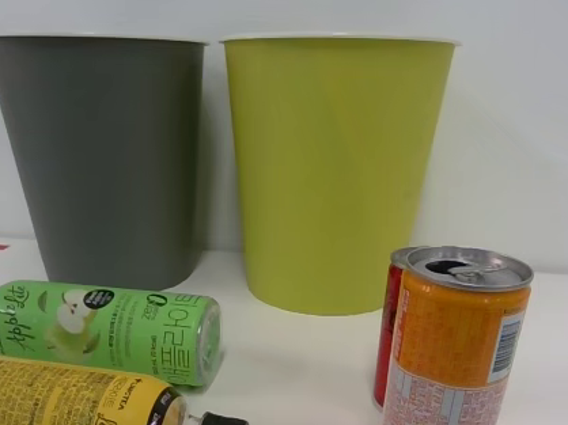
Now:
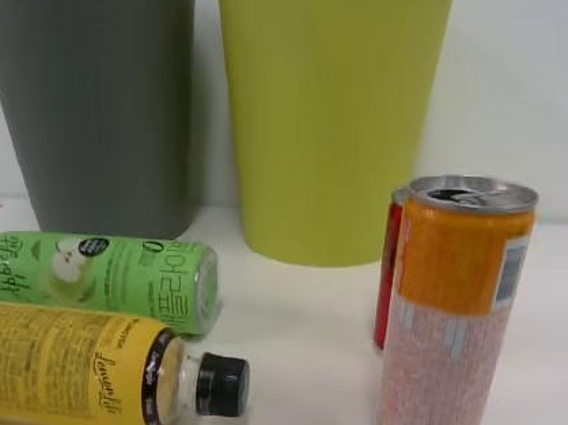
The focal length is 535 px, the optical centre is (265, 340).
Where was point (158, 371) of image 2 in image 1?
out of view
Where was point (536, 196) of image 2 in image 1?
[530, 272]
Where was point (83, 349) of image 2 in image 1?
[86, 409]
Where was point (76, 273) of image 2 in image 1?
[81, 325]
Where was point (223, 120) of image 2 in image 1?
[228, 168]
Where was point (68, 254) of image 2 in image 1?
[74, 306]
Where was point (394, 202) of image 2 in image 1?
[394, 264]
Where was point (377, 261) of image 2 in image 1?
[378, 310]
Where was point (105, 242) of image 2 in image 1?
[110, 294]
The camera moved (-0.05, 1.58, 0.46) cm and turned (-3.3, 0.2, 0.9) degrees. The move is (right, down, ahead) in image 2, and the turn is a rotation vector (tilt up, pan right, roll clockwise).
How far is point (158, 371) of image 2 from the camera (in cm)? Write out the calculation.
Same point in image 1: out of view, so can't triangulate
Estimated depth ~ 25.5 cm
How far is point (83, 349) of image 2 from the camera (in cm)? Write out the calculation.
Same point in image 1: (86, 409)
Lens distortion: small
Without the rotation = (86, 409) rotated by (3.3, -0.2, -0.9) degrees = (86, 381)
Shift in y = 381 - 349 = 32 px
Pixels from centre = 381 - 340 = 41 px
Depth = (focal length * move down - pixels from centre * move ahead) / shift = (535 * 1.58 - 41 * 0.46) / 32 = (845.3 - 18.86) / 32 = 826.44 / 32 = 25.8 cm
